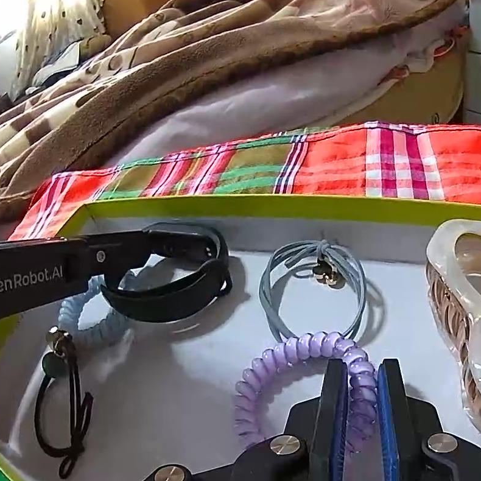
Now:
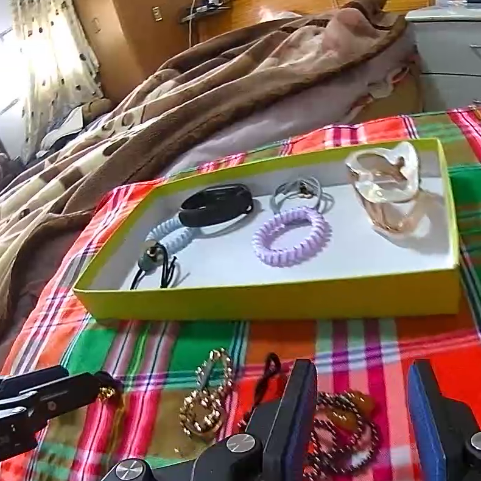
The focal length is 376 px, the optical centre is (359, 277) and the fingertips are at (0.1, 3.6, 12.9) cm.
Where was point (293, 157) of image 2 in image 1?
[312, 194]
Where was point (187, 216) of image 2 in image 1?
[117, 300]
